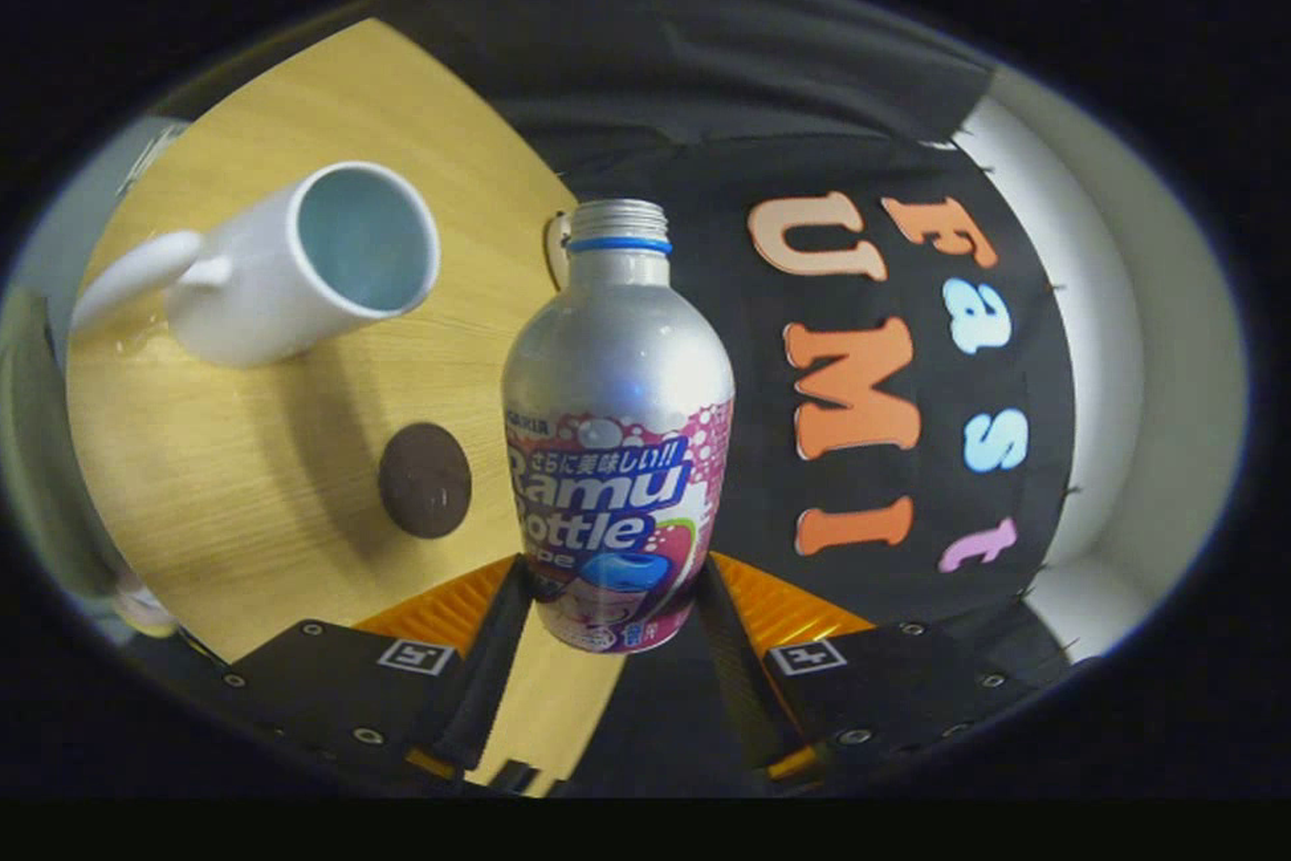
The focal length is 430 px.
Measured across, the silver aluminium bottle comes to 6 cm.
